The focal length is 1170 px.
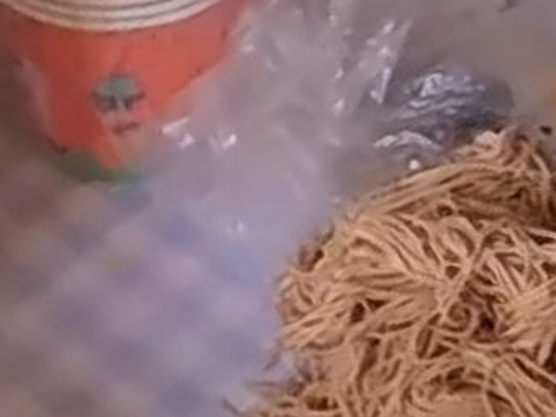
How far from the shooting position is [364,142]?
0.695 metres

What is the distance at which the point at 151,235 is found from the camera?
2.237 ft

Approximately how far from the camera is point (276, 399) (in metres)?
0.618

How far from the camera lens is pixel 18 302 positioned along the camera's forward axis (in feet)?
2.143

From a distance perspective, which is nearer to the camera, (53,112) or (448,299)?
(448,299)

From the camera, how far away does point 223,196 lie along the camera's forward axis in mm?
628

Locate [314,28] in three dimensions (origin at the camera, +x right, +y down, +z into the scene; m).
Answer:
(0.020, -0.103, 0.679)

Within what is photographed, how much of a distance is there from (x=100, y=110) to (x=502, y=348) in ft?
0.871

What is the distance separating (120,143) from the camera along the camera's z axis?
0.696 meters

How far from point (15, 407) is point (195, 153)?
0.165 metres

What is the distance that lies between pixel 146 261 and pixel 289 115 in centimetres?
11.9

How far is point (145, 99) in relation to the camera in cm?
67.9

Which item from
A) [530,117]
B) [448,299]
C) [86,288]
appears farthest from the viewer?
[530,117]

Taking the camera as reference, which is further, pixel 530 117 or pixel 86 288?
pixel 530 117

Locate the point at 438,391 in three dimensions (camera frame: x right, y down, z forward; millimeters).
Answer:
(80, 91, 581)

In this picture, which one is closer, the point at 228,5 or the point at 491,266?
the point at 491,266

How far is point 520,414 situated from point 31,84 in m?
0.333

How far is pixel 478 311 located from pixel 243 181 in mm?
143

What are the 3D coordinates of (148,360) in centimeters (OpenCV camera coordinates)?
(-7.1, 8.3, 63.4)

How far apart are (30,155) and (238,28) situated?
6.83 inches

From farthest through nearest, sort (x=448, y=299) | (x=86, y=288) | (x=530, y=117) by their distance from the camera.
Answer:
(x=530, y=117) > (x=86, y=288) > (x=448, y=299)

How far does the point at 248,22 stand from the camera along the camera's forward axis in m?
0.644

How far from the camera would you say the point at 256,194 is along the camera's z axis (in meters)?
0.645
